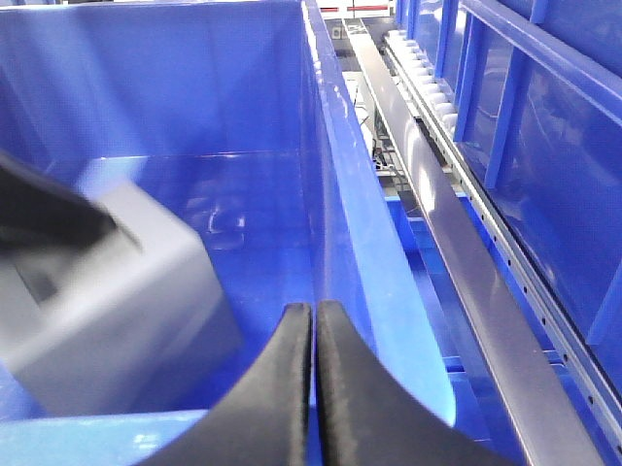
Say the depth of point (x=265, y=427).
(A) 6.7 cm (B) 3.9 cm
A
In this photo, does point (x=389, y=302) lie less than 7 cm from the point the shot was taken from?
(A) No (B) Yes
A
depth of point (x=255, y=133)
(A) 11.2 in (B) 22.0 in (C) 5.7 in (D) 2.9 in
B
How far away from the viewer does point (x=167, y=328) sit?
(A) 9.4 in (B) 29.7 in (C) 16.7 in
A
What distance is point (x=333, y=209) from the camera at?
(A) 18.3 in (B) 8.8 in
B
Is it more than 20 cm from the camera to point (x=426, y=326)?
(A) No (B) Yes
A
